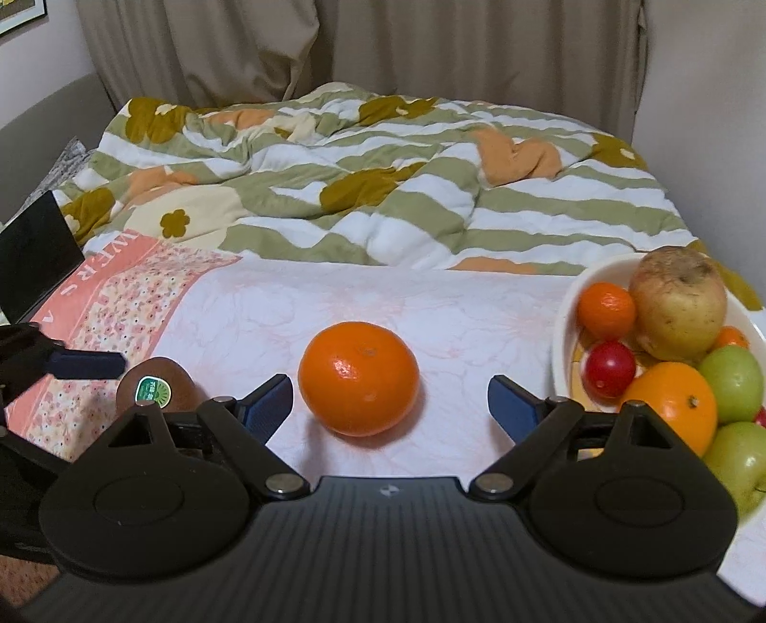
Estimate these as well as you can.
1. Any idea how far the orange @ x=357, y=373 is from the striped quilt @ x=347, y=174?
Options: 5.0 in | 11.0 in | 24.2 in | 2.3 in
24.2 in
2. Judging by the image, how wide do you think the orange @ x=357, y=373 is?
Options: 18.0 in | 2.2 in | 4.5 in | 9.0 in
2.2 in
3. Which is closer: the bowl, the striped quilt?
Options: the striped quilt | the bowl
the bowl
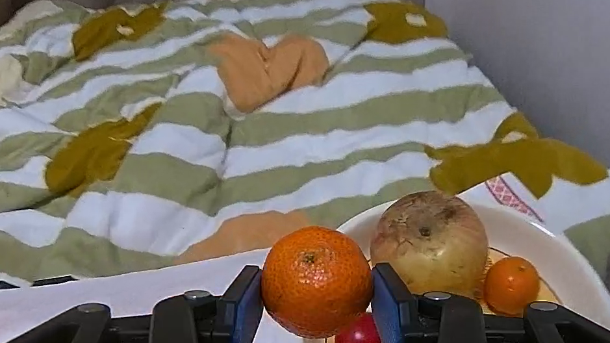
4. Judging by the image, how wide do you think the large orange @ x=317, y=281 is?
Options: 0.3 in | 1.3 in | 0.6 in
1.3 in
